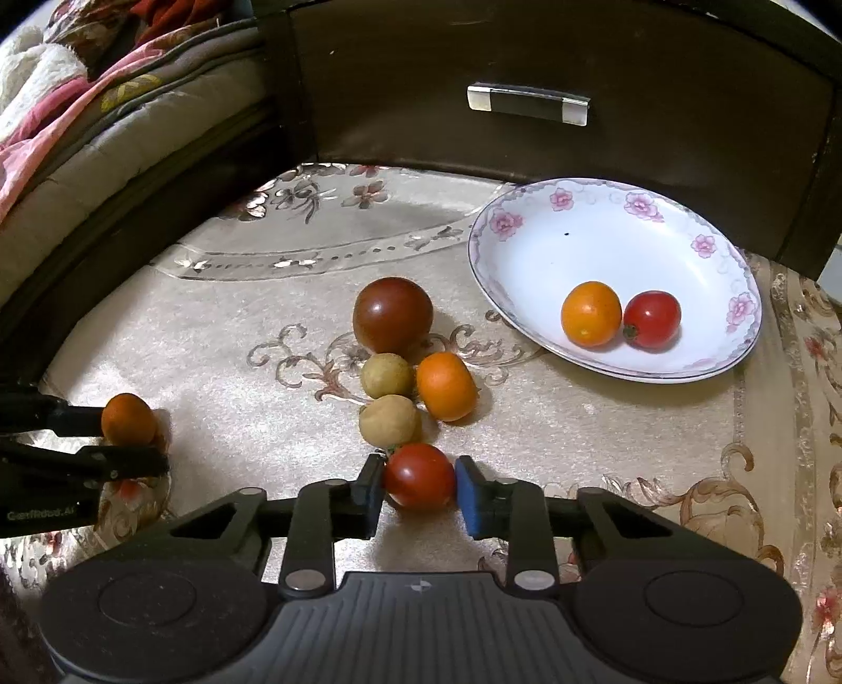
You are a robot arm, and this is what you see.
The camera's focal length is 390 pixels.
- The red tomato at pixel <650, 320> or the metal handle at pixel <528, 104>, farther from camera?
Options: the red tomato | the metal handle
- the metal handle
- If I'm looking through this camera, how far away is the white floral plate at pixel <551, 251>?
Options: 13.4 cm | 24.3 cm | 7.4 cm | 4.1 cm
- 24.3 cm
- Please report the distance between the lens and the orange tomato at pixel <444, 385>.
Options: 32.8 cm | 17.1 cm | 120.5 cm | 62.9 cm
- 17.1 cm
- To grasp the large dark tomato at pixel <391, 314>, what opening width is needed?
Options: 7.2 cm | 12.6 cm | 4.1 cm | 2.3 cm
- 4.1 cm
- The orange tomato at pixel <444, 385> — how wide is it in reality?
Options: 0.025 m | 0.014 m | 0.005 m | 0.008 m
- 0.025 m
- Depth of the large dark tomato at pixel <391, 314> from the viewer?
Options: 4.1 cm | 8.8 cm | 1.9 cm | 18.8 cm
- 18.8 cm
